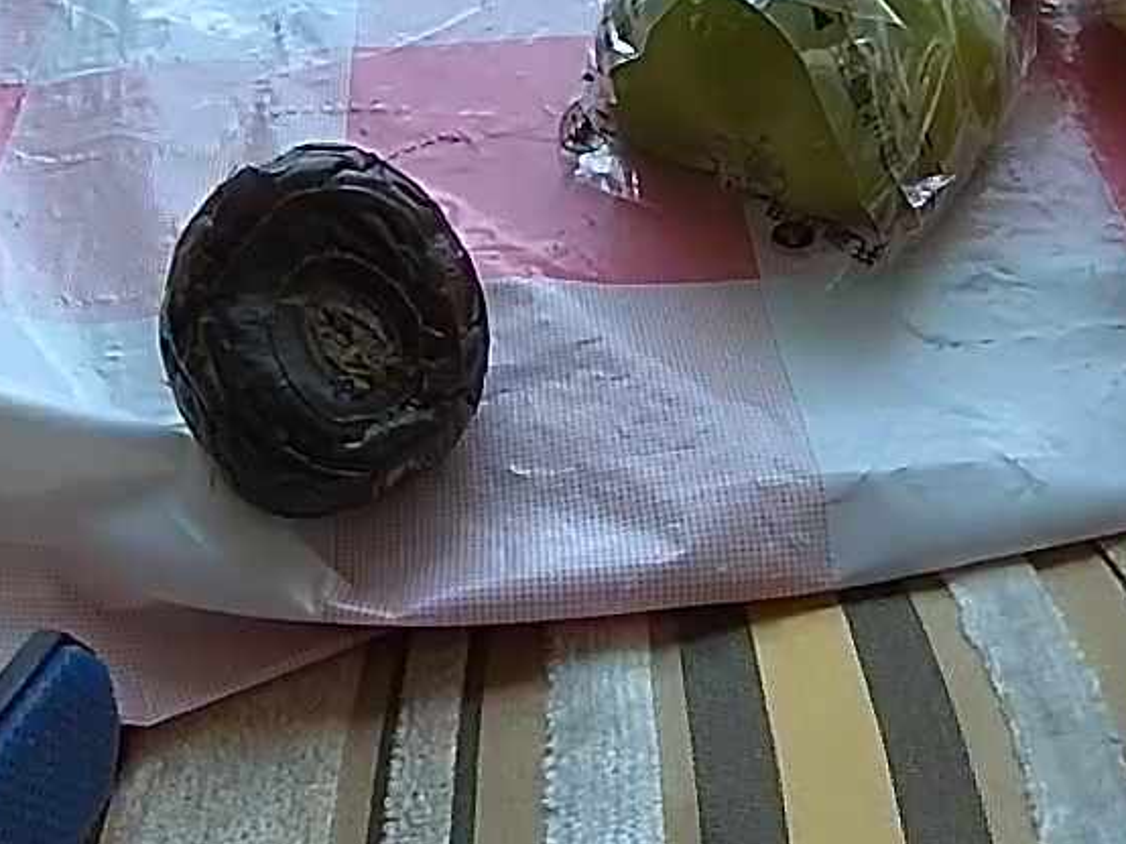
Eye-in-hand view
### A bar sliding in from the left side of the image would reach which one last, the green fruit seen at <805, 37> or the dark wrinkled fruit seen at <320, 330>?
the green fruit

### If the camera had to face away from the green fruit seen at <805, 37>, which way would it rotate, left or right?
left

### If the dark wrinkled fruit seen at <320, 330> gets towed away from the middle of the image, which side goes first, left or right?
left

